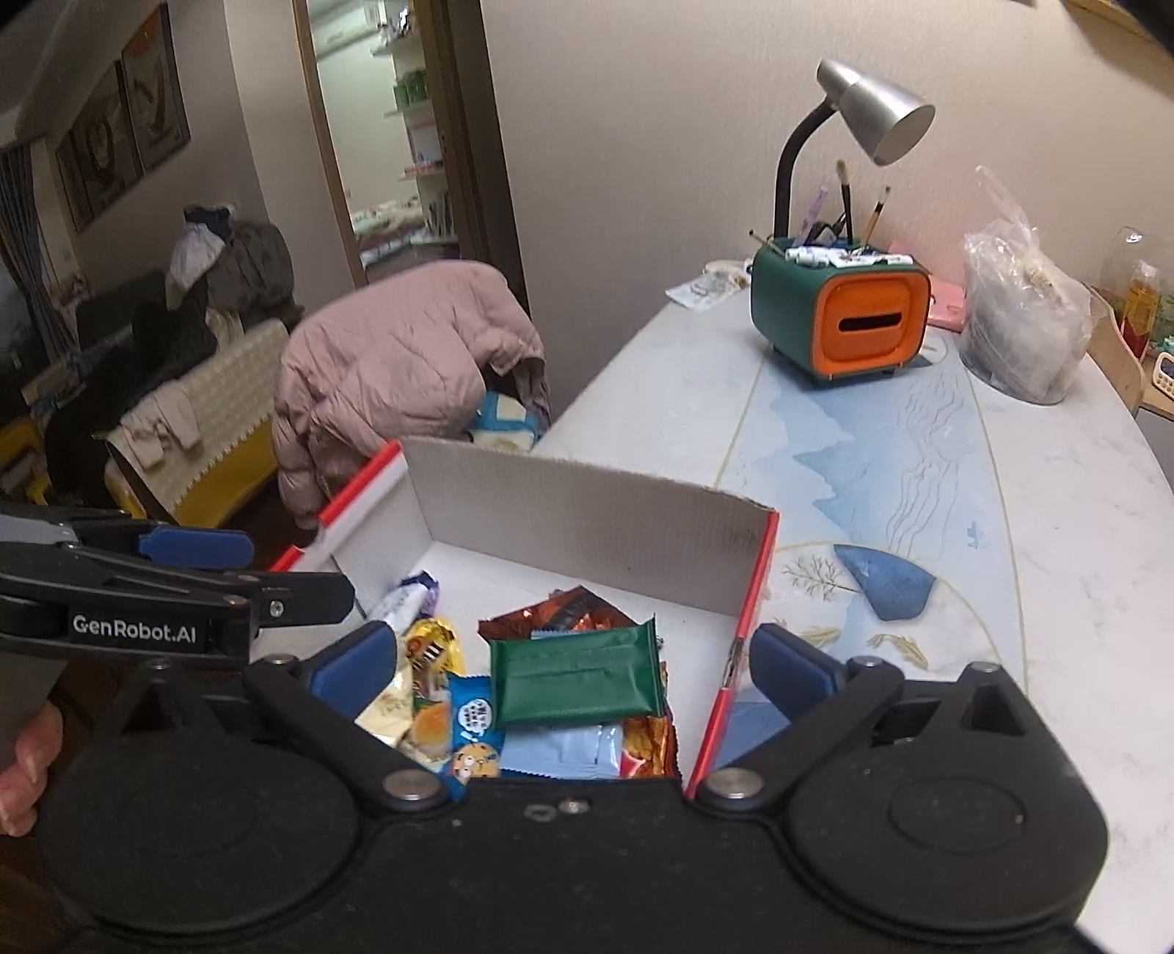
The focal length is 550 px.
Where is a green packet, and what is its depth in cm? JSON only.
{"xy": [588, 677], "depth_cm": 24.8}
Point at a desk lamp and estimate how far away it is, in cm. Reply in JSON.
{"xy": [841, 323], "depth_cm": 52.8}
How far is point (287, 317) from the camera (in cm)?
162.3
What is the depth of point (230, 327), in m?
1.47
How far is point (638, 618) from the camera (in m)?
0.38
